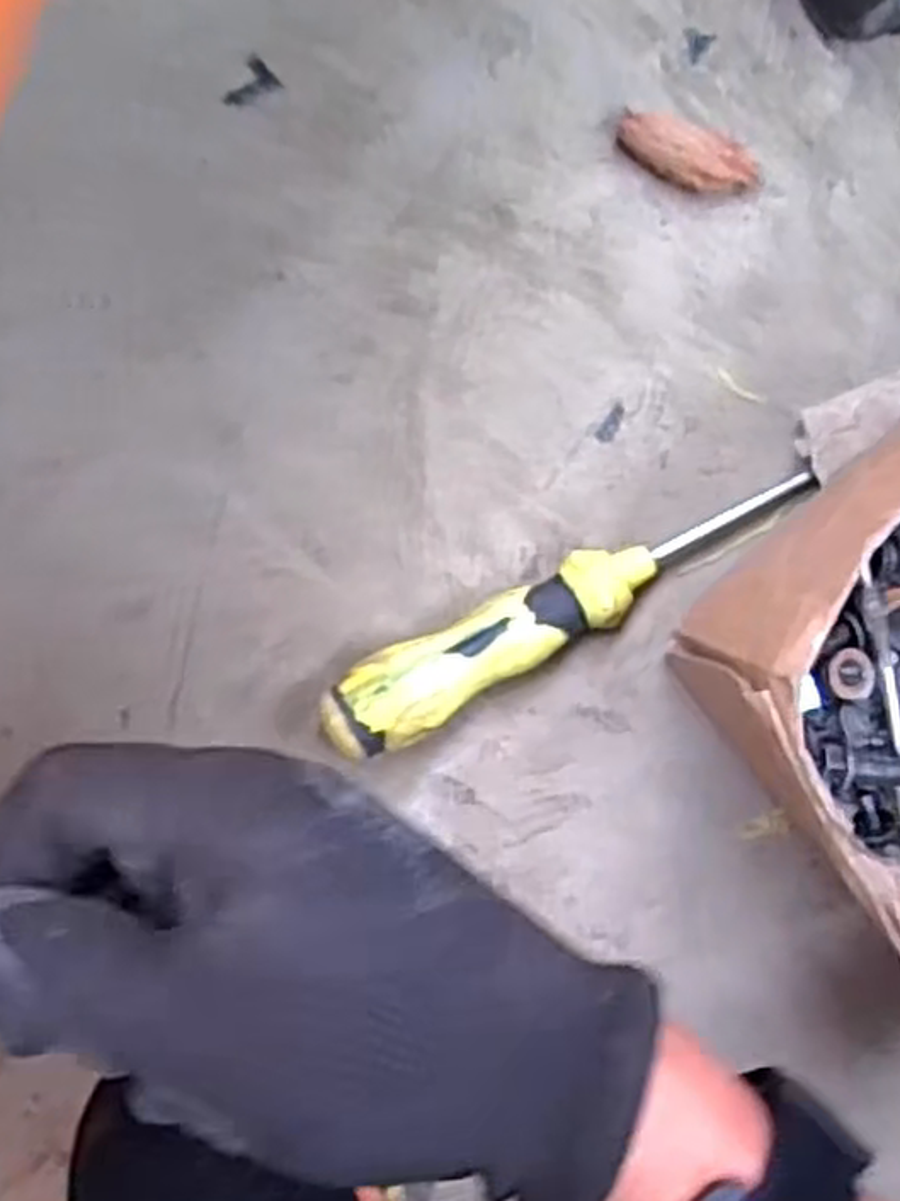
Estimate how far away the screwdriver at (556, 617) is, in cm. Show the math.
Opposite edges: (322, 732), (815, 479)
True size parallel to the image plane: about 18.8 cm
Apparent size = sqrt((815 - 322)^2 + (732 - 479)^2) = 554 px
Focal length: about 1180 px
Distance = focal length * true size / apparent size = 1180 * 18.8 / 554 = 40.0 cm
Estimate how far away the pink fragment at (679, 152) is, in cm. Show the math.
Opposite edges: (617, 126), (758, 185)
True size parallel to the image plane: about 5.1 cm
Apparent size = sqrt((758 - 617)^2 + (185 - 126)^2) = 153 px
Distance = focal length * true size / apparent size = 1180 * 5.1 / 153 = 39.3 cm
